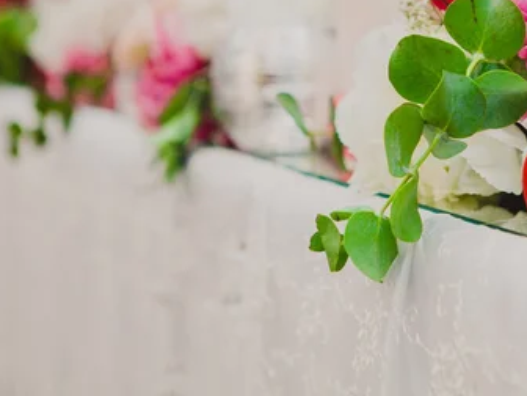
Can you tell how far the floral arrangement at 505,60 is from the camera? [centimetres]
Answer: around 99.9 centimetres
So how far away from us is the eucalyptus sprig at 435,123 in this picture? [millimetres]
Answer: around 978 millimetres
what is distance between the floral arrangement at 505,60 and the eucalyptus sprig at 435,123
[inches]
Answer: around 1.9 inches
